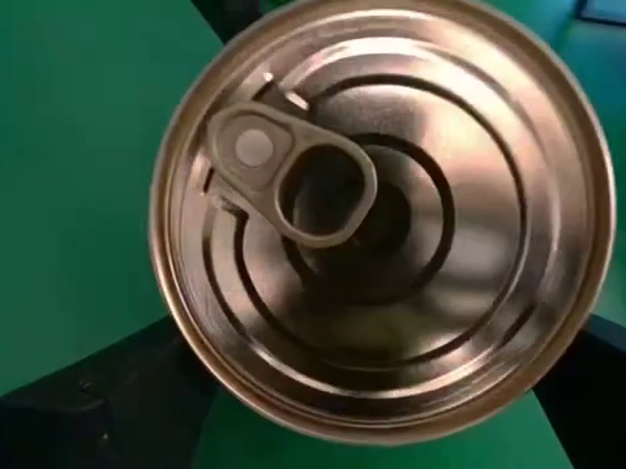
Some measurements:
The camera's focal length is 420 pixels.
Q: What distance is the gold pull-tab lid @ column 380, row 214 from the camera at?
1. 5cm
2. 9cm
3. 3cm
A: 2. 9cm
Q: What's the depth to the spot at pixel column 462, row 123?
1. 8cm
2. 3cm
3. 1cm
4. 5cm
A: 1. 8cm
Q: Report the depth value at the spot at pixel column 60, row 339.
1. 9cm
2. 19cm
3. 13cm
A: 3. 13cm
